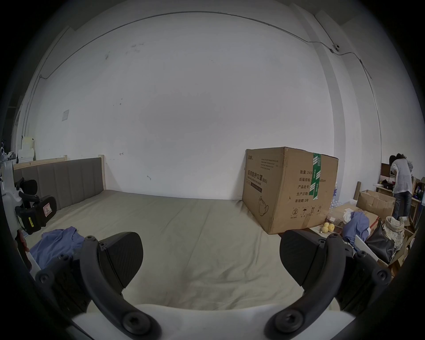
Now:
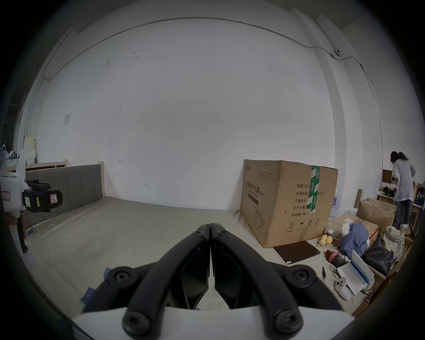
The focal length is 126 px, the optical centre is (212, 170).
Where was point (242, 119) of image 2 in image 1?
[243, 110]
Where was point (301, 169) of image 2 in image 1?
[303, 156]
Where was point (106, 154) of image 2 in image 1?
[106, 147]
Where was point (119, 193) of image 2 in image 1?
[120, 186]
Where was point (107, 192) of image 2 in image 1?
[108, 186]
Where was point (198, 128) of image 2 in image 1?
[200, 118]
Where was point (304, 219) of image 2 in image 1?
[307, 206]
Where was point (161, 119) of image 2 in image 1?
[163, 110]
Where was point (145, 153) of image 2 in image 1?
[147, 145]
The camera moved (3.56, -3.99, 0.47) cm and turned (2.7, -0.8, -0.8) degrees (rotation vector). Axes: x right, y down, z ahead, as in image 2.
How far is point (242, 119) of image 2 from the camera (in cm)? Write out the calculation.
In image 1: (243, 110)
Lens distortion: too large to triangulate
Depth ≈ 111.6 cm
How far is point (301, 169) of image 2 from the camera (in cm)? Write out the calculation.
In image 1: (303, 156)
Lens distortion: too large to triangulate
Depth ≈ 56.3 cm
